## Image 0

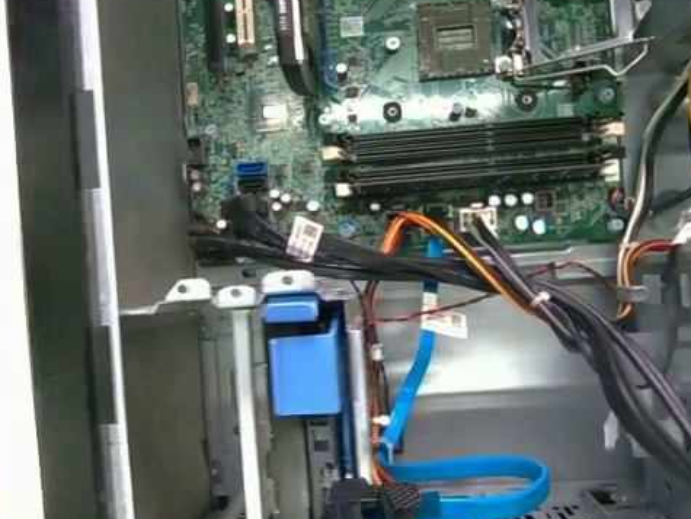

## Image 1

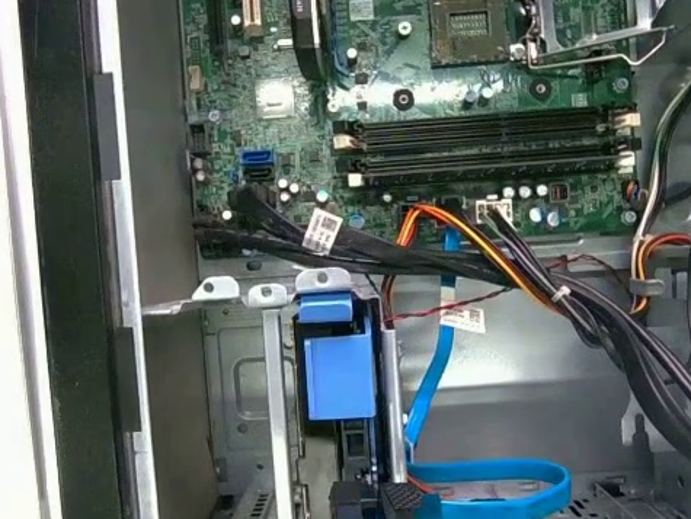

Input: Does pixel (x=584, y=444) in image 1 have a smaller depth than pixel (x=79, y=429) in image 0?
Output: no
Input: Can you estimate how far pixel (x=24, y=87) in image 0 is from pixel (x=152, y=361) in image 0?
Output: 0.131 metres
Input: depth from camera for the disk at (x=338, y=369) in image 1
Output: 0.181 metres
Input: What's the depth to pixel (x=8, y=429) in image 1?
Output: 0.343 metres
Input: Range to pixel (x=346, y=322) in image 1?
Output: 0.184 metres
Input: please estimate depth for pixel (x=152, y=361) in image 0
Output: 0.264 metres
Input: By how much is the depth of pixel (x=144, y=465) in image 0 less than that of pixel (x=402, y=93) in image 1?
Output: 0.085 metres
